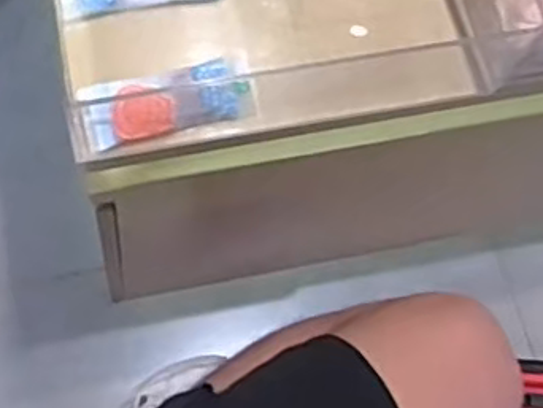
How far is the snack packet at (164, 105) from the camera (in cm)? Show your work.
Edges: (80, 123), (250, 82)
Actual size ≈ 11.9 cm
Apparent size = √((250 - 80)² + (123 - 82)²) = 175 px
Focal length ≈ 890 px
Distance from the camera = focal length × actual size / apparent size = 890 × 11.9 / 175 = 60.5 cm
